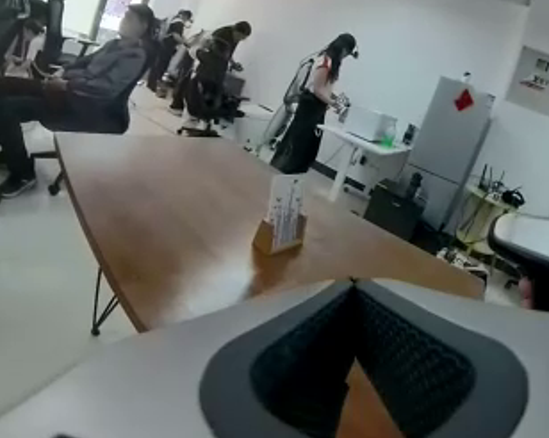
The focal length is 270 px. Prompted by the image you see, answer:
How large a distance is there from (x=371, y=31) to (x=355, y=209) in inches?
84.67

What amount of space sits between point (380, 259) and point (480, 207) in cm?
213.2

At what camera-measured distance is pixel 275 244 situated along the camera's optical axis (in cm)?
51.9

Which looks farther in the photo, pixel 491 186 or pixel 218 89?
pixel 218 89

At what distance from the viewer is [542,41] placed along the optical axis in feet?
4.32

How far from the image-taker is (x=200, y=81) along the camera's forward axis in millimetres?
2463

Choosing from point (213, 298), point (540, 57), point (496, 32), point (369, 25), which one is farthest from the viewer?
point (369, 25)

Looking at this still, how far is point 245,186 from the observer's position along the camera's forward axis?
2.476 feet

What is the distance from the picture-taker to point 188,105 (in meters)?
2.54

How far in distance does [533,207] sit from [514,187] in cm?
28.0

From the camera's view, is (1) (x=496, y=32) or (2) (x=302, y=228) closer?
(2) (x=302, y=228)

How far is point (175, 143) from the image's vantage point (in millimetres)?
875

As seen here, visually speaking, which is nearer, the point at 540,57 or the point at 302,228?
the point at 302,228

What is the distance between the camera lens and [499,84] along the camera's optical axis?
1768 millimetres

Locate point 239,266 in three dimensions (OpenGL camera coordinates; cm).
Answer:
(-5.8, -7.8, -47.6)

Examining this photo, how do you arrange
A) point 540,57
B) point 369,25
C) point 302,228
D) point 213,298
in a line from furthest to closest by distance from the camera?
point 369,25 → point 540,57 → point 302,228 → point 213,298

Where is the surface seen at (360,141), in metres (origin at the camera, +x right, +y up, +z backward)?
(0.648, 0.583, -1.931)

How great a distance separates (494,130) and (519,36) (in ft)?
3.44

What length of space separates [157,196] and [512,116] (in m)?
2.81

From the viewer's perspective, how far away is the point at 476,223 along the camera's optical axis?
2042 mm

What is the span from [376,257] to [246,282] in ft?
1.01

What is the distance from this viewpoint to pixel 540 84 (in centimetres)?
146.3

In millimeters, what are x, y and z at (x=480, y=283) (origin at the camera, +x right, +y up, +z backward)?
(487, -194, -557)
